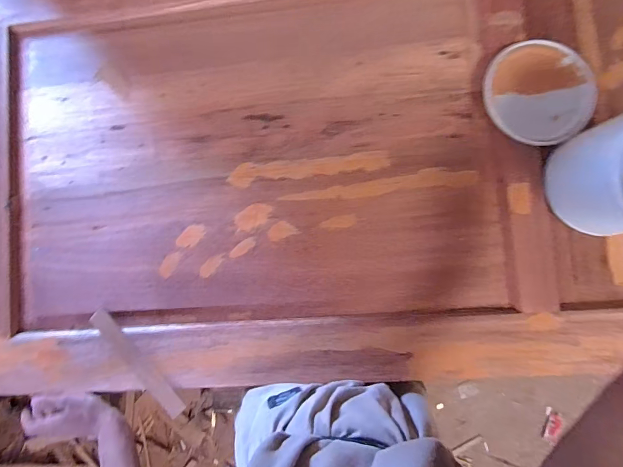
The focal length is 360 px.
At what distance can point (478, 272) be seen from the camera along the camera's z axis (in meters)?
0.66

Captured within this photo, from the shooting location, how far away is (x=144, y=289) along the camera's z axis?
633 mm

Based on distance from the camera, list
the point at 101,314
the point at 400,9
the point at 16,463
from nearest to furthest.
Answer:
the point at 101,314, the point at 400,9, the point at 16,463

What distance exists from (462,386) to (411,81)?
1.28 m

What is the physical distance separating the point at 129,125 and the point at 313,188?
37.5 cm

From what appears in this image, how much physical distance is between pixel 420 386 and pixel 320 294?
0.27 metres

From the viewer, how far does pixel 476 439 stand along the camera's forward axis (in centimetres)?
154.3

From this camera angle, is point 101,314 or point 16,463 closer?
point 101,314

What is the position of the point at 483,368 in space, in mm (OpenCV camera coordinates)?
(281, 224, 644)

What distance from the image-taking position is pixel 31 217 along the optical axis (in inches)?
25.26

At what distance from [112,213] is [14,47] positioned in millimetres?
408

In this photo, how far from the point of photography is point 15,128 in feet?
2.16

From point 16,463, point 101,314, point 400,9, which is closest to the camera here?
point 101,314

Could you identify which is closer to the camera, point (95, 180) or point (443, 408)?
point (95, 180)

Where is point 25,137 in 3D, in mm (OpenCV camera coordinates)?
(-567, -190, 659)

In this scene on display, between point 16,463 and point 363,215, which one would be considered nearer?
point 363,215

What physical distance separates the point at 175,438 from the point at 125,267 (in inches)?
45.46

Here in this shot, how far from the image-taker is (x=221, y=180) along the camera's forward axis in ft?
2.14

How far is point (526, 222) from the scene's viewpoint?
0.66m

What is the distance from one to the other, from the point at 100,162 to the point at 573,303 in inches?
34.33

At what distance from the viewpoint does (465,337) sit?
649 millimetres

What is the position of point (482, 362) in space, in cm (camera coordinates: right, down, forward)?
(28.0, 21.5, 64.5)

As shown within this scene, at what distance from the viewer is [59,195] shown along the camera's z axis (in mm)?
643
